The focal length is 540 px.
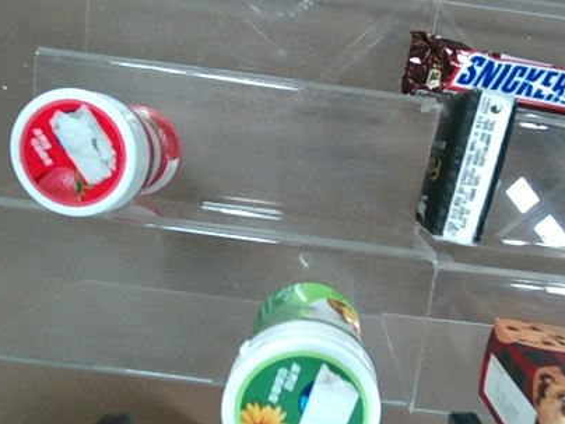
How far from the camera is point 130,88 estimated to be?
0.319 meters

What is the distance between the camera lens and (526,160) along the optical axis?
37.1cm

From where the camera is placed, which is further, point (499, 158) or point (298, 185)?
point (298, 185)

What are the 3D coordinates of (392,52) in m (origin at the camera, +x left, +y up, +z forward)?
(-0.080, 0.115, 0.390)

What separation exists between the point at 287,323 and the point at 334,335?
1.8cm

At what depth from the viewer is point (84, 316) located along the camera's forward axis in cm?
27.2

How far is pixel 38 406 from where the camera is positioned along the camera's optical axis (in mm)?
436

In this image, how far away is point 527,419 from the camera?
19.7 centimetres

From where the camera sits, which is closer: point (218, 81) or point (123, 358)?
point (123, 358)

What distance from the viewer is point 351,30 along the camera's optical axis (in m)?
0.390

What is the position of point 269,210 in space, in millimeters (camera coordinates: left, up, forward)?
(9, 1, 400)

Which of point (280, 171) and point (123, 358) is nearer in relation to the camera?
point (123, 358)

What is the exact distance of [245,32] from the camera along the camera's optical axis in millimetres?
396

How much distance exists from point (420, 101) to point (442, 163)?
0.322ft

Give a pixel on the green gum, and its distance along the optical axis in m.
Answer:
[302,395], 0.181 m

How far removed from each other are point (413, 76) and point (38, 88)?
229 mm

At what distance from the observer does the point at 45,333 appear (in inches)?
10.75

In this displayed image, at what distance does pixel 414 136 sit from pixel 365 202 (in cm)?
6.0
